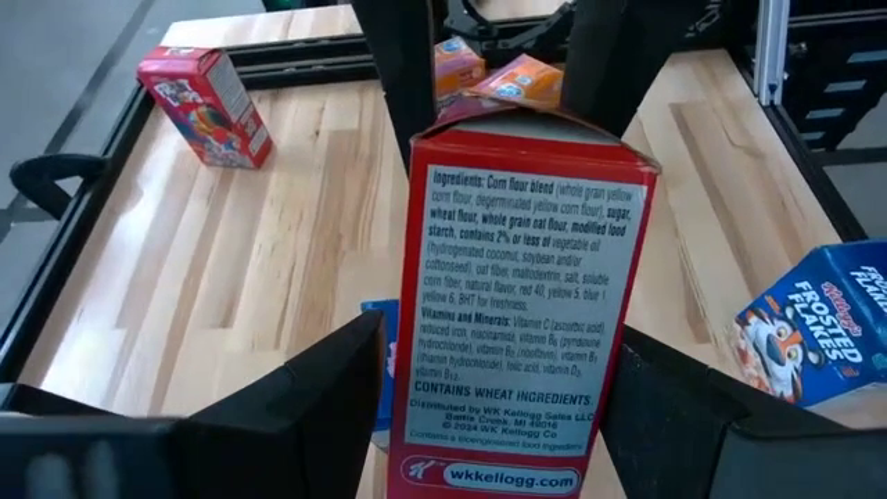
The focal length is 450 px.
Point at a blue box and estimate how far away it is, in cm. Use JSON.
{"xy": [811, 327], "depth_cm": 26.7}
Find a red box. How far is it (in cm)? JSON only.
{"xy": [531, 186], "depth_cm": 7.3}
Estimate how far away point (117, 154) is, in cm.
51.7
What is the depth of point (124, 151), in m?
0.526
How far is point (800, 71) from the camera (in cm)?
57.4
